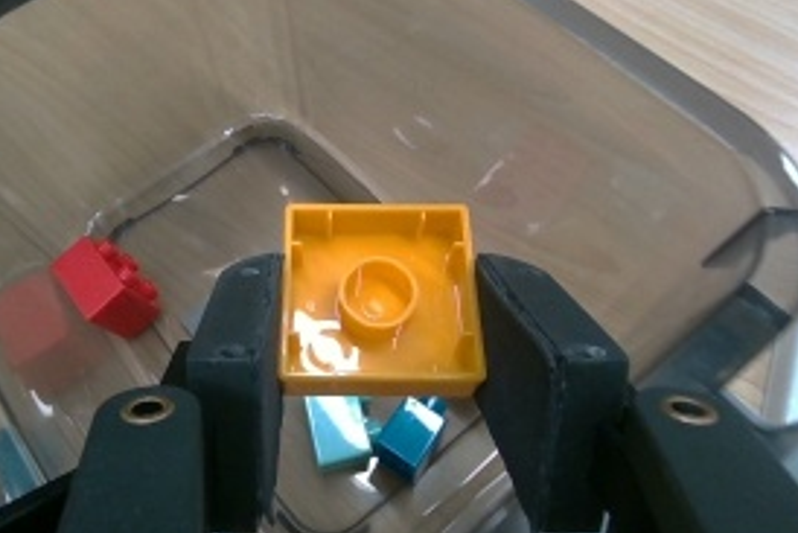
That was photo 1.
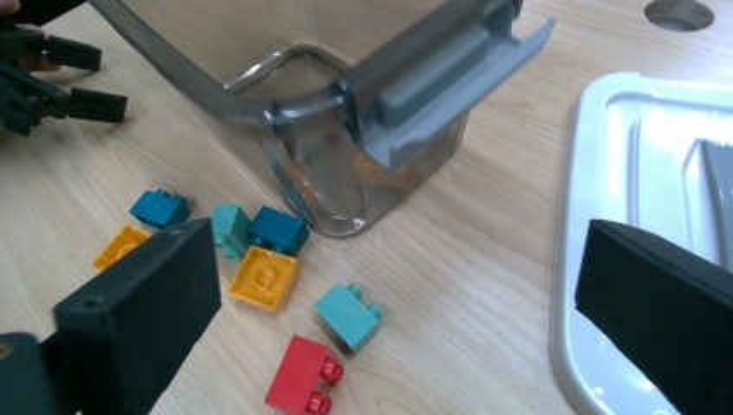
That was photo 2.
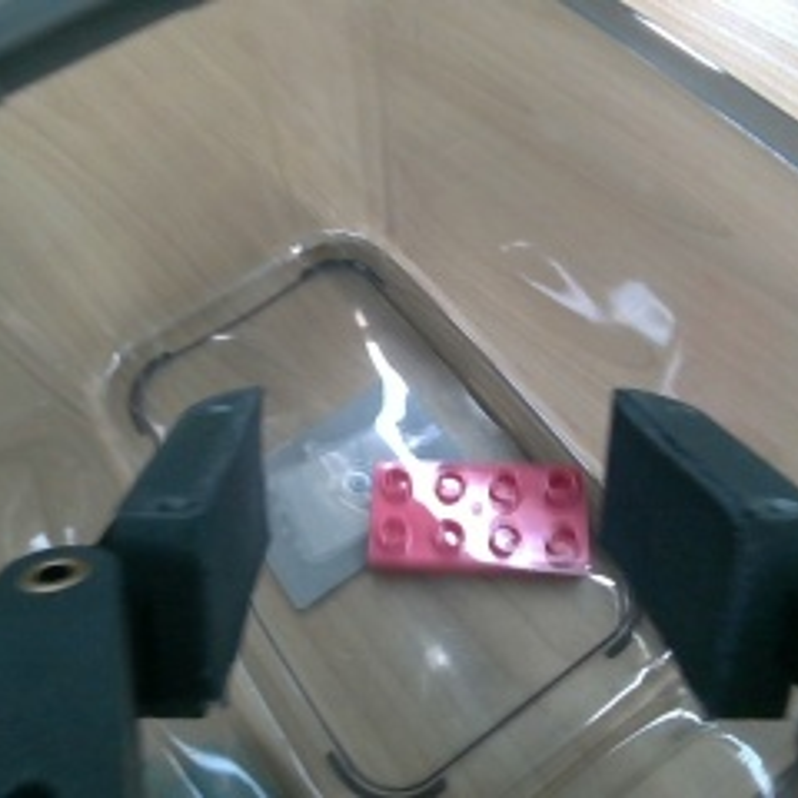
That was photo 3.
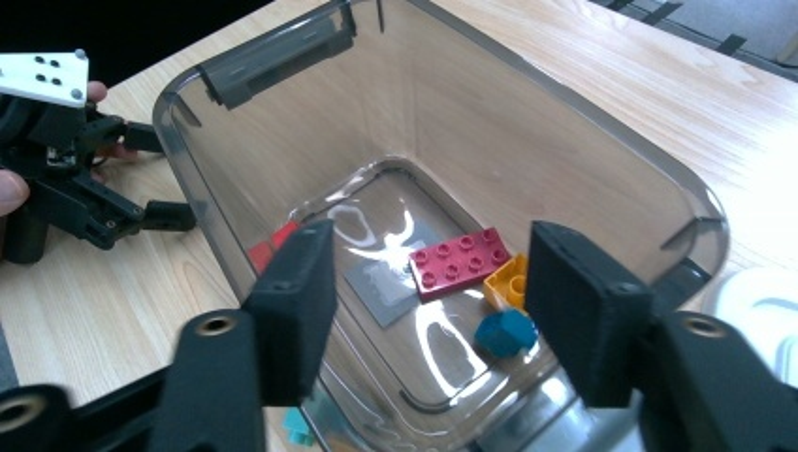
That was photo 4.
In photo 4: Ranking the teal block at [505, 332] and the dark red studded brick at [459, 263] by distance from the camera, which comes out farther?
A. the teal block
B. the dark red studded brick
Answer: B. the dark red studded brick
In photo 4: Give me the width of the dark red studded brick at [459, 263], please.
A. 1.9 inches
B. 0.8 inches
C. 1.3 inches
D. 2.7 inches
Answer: C. 1.3 inches
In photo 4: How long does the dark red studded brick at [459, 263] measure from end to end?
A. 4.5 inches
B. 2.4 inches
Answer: B. 2.4 inches
